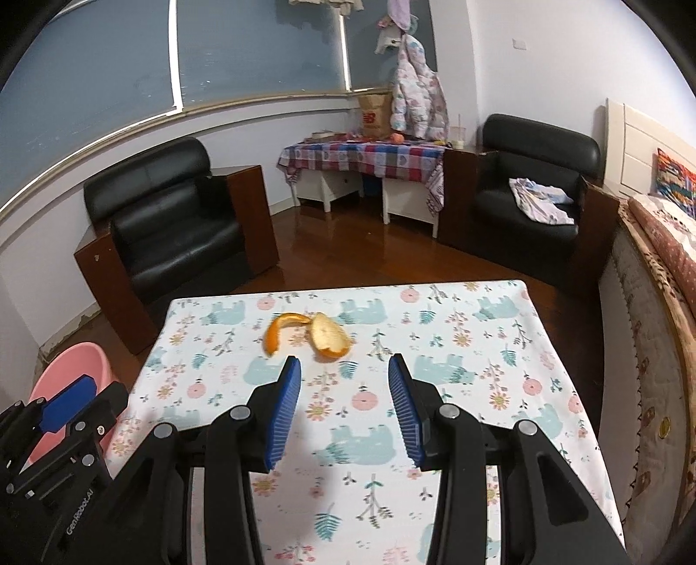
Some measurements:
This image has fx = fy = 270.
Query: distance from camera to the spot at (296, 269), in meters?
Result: 1.350 meters
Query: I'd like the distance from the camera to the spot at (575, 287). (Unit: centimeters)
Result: 93.6 centimeters
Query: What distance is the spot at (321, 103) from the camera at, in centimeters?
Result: 185.1 centimeters
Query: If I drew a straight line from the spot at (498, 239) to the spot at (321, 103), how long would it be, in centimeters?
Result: 181.7 centimeters
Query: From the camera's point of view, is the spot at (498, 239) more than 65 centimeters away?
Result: yes
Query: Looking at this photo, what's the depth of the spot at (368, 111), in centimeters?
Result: 152.7 centimeters
